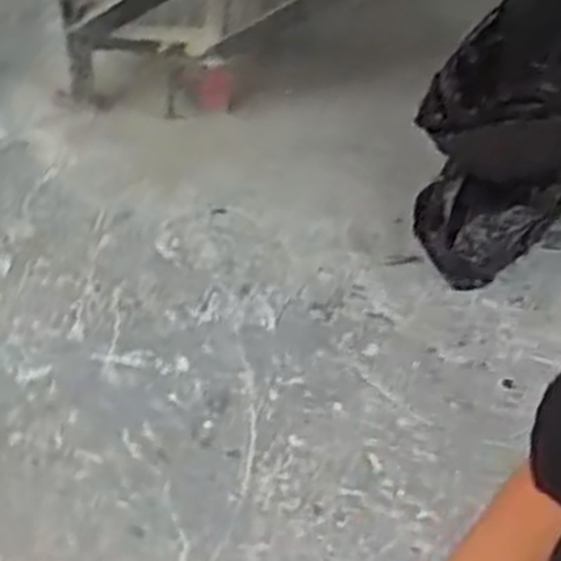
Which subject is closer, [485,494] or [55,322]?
[485,494]

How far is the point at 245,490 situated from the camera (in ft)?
5.367

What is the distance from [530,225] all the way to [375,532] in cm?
56.1

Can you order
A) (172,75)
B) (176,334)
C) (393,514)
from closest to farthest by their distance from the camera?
(393,514) < (176,334) < (172,75)

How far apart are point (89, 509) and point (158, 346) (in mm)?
308

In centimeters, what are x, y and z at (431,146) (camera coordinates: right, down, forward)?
(26.5, -23.5, 178.0)

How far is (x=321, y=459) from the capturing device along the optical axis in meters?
1.670

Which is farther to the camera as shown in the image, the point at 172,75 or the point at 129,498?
the point at 172,75

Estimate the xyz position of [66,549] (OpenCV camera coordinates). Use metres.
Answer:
(-0.350, 0.441, 1.629)

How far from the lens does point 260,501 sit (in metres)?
1.627

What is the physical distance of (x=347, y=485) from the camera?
64.75 inches

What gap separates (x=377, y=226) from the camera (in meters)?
1.854

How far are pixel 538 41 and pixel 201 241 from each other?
70.0cm

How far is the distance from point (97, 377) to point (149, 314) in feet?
0.492

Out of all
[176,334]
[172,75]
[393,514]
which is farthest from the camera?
[172,75]

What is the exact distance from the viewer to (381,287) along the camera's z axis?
70.98 inches

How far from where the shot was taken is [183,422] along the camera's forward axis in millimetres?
1693

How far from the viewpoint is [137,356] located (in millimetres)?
1763

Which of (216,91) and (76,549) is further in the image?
(216,91)

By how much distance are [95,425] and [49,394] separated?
0.097 metres

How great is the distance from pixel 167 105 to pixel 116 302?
1.653 feet

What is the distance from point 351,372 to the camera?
174.2cm

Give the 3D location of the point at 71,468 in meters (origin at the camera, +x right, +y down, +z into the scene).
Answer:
(-0.340, 0.306, 1.625)
